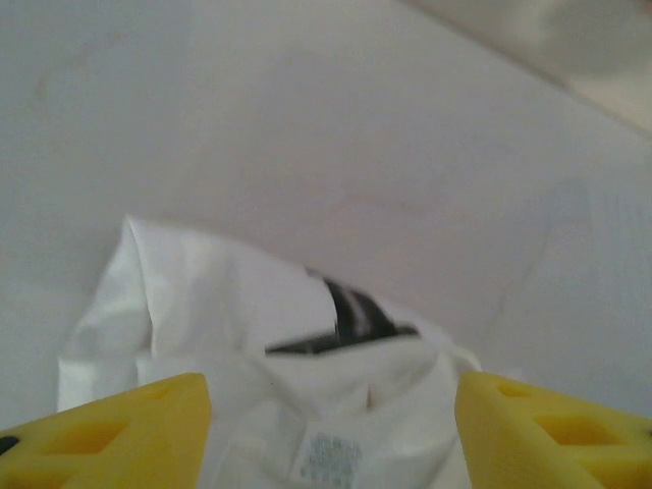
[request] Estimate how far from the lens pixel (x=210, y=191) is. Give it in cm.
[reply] 26.9 centimetres, roughly.
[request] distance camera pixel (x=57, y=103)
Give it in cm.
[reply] Pixel (x=57, y=103) sits about 24.9 centimetres away.
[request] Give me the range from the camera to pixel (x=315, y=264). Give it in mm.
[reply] The camera is 280 millimetres from pixel (x=315, y=264).
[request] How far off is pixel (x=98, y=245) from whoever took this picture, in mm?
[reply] Close to 227 millimetres.
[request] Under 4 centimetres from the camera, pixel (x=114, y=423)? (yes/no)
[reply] no
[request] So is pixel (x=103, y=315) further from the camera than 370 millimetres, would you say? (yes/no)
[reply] no
